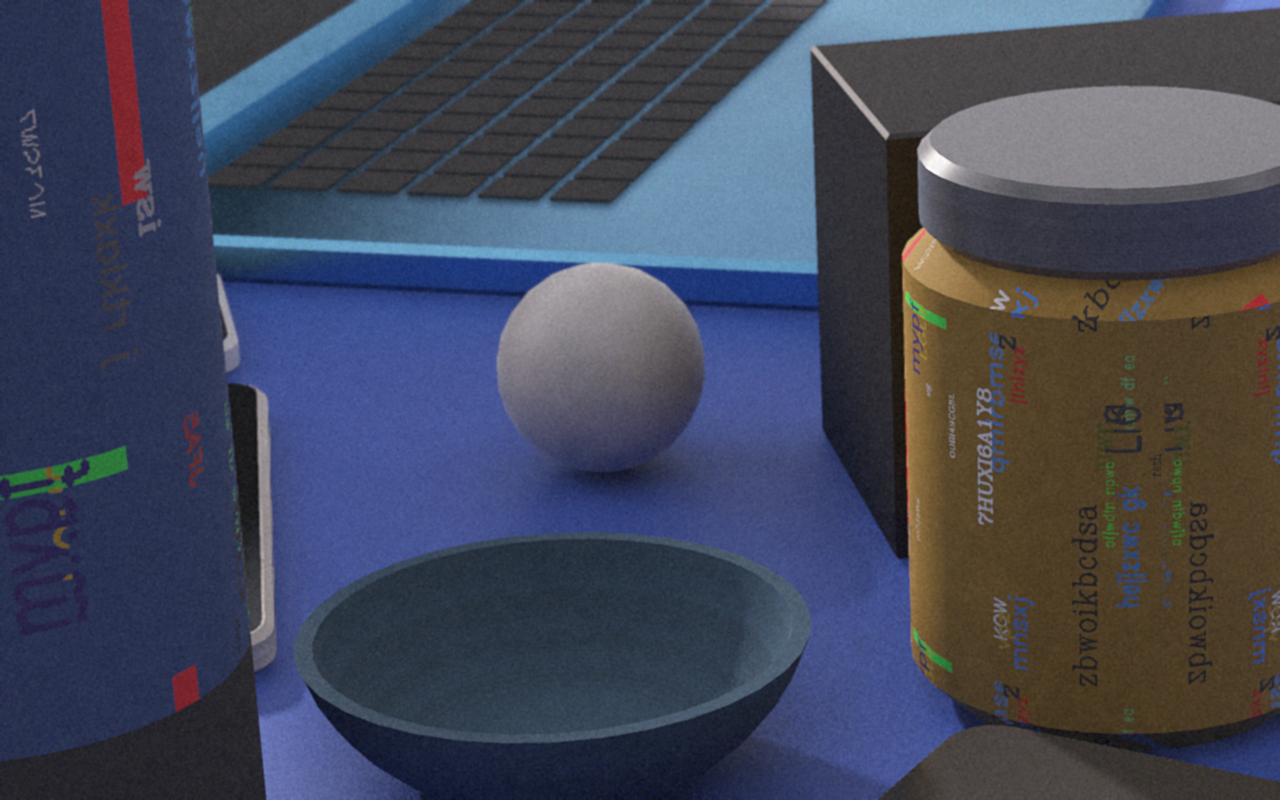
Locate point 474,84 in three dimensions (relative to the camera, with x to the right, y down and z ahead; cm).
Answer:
(-4.7, -8.9, 93.9)

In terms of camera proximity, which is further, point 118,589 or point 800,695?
point 800,695

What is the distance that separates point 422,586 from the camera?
0.572m

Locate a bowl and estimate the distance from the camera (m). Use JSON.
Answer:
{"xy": [554, 664], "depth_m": 0.574}

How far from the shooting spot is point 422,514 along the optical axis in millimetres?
661

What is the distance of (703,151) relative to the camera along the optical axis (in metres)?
0.860

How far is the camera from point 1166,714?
0.537m

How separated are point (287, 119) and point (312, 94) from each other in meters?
0.027

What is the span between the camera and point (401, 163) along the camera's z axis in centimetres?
86.0

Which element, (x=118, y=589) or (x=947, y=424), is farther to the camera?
(x=947, y=424)

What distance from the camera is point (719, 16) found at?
99.8cm

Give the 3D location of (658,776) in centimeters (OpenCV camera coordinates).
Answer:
(0.3, 5.9, 51.6)

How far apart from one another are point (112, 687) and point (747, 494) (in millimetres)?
214

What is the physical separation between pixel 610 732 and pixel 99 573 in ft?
0.279

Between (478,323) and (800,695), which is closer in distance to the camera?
(800,695)

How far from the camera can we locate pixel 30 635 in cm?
46.5

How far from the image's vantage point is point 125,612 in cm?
47.2
